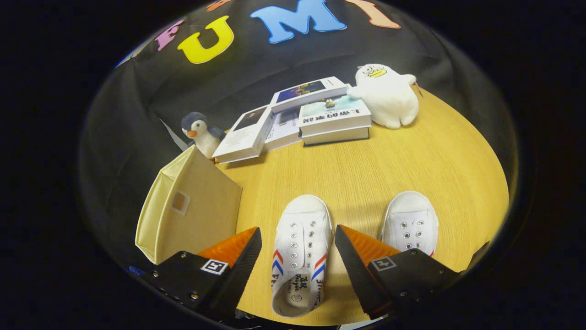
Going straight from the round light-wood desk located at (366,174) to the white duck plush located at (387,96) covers 21.0cm.
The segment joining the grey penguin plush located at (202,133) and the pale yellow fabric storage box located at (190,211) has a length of 34.7cm.
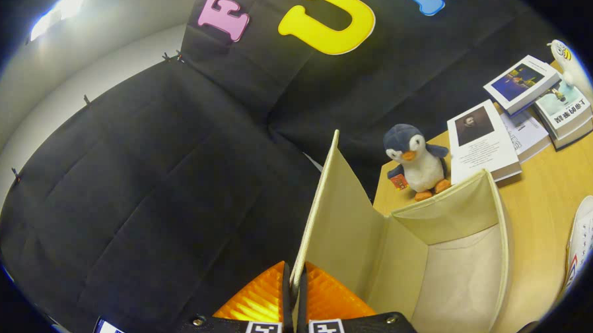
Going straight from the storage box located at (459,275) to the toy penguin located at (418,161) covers 31.3cm.
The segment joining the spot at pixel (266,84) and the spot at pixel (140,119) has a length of 60.2cm.
